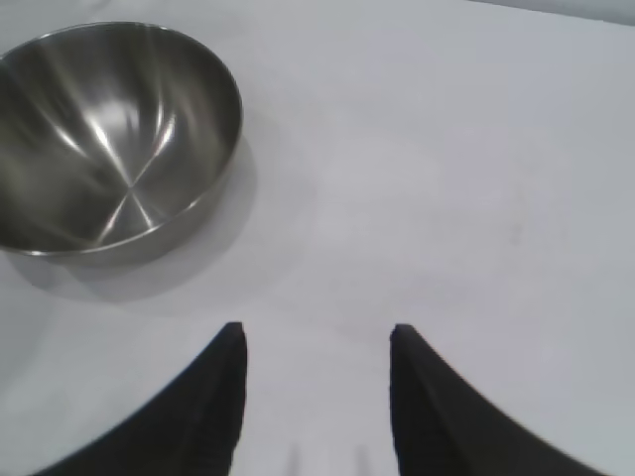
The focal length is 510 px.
Q: Between pixel (337,250) and pixel (404,160), what's the distance in centimetres?
A: 10.8 cm
Q: Between pixel (364,250) and pixel (590,212), what's the distance in centimetres?
A: 18.5 cm
Q: Between pixel (140,394) and pixel (298,213), what's the distance in centimetres?
A: 17.6 cm
Q: Determine whether pixel (260,86) or pixel (590,212) is closer to the camera.
A: pixel (590,212)
Q: From where the camera stands, is pixel (364,250) or pixel (140,394) closer?
A: pixel (140,394)
Q: What depth would a depth sensor at the camera report for pixel (337,250) in centimetres?
A: 39.8 cm
Q: What's the depth of pixel (404,160) in this frame in centimetres?
A: 44.5 cm
